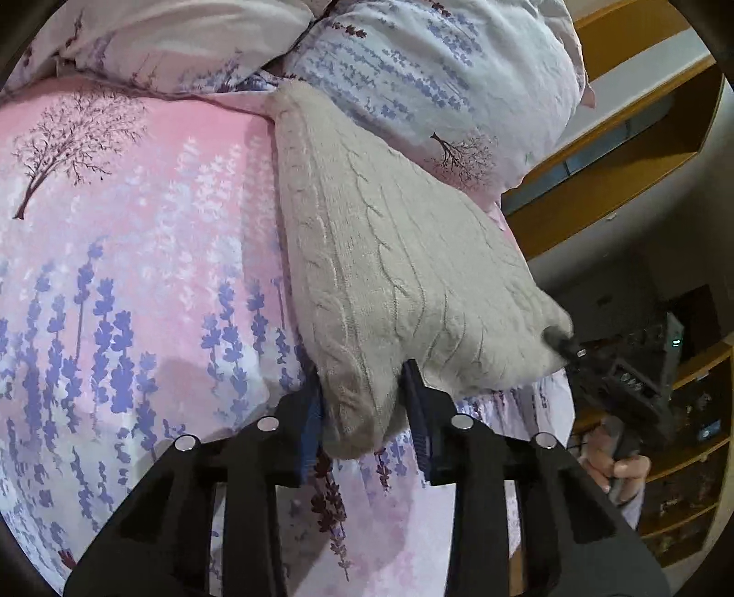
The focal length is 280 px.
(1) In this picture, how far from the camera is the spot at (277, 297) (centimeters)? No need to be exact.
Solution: About 13cm.
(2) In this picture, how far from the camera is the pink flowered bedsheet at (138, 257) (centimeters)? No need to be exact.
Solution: About 9cm.
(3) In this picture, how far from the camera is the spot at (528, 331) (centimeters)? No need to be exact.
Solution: About 20cm.
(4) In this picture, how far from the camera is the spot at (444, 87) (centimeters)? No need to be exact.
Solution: About 21cm.
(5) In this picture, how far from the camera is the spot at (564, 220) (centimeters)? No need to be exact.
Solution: About 128cm.
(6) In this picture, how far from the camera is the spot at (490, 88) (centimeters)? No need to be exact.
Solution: About 21cm.
